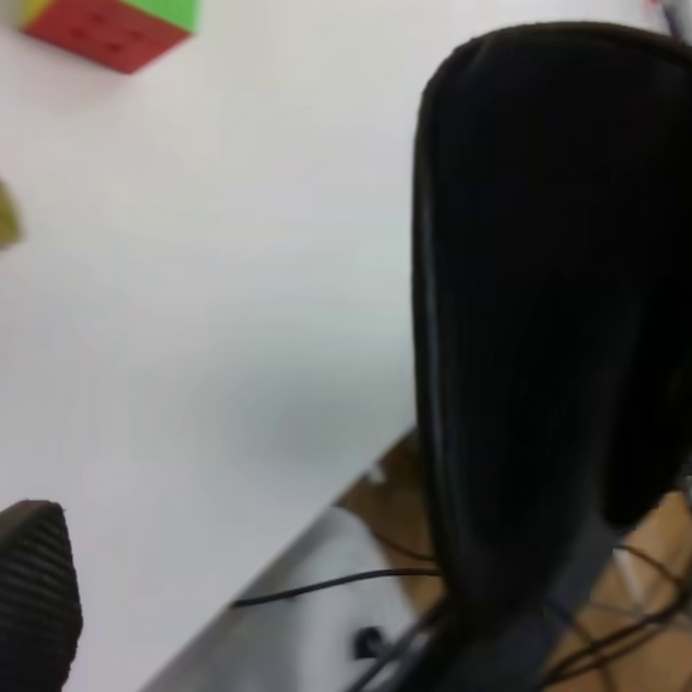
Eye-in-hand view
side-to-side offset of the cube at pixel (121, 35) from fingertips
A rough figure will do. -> left by 12 cm
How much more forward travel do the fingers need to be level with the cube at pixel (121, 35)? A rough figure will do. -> around 30 cm
